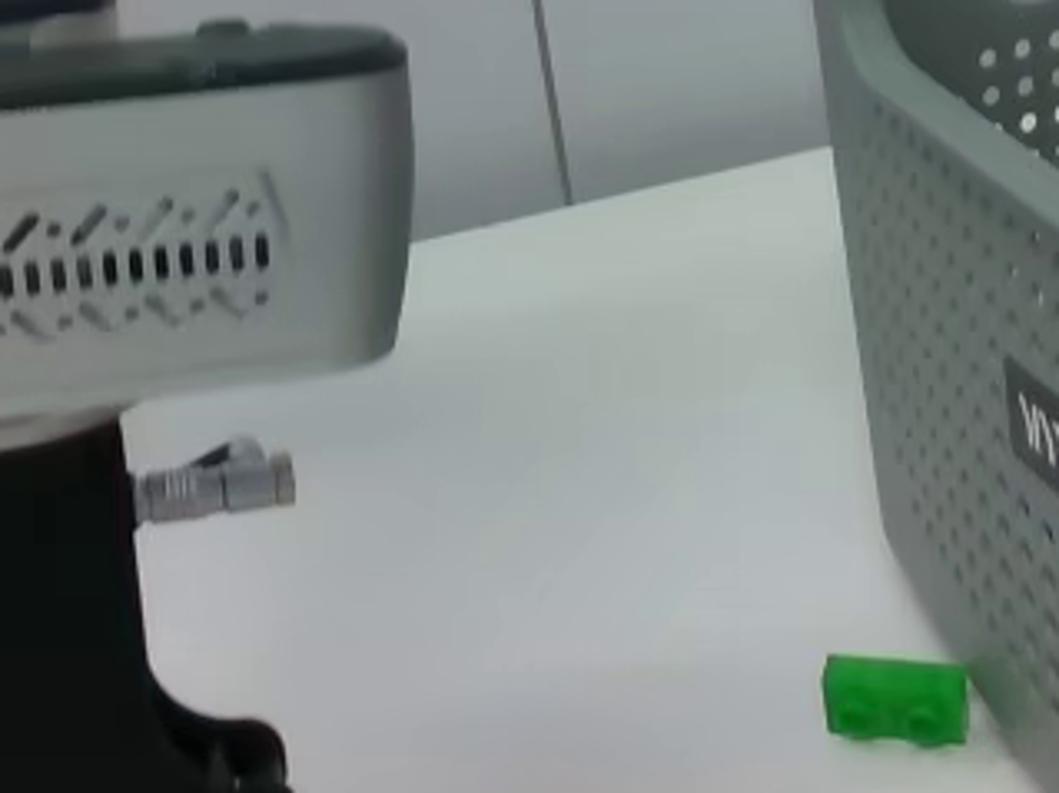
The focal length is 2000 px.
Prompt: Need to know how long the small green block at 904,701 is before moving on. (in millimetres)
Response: 31

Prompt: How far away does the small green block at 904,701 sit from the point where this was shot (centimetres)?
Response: 44.7

